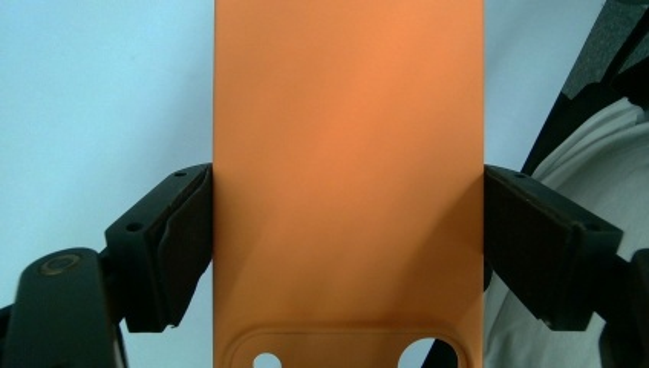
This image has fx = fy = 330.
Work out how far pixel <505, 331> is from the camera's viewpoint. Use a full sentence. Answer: The range from the camera to pixel <505, 331> is 251 millimeters.
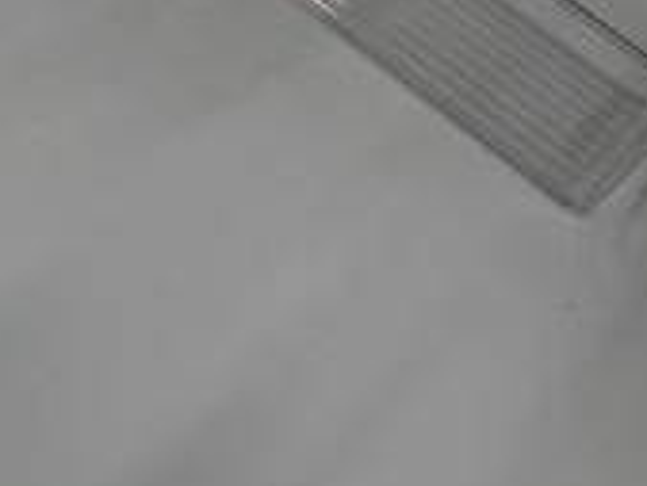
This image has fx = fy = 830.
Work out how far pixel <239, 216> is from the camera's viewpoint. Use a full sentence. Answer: The range from the camera to pixel <239, 216> is 292 millimeters.
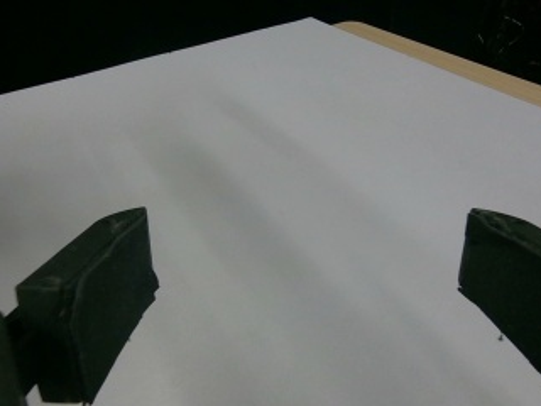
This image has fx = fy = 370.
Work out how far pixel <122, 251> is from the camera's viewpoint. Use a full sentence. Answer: The range from the camera to pixel <122, 251> is 74 millimeters.
